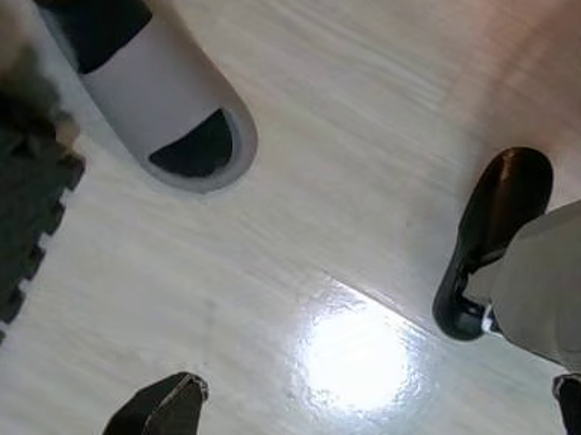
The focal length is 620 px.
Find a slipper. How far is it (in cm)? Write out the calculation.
Pixel: (163, 97)
Opposite edges: (93, 100), (184, 27)
Apparent size = √((184 − 93)² + (100 − 27)²) = 117 px
Actual size ≈ 9.8 cm
Distance from the camera = focal length × actual size ÷ apparent size = 620 × 9.8 ÷ 117 = 51.9 cm
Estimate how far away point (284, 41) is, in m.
0.556
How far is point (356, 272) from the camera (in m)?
0.608
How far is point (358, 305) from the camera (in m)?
0.609
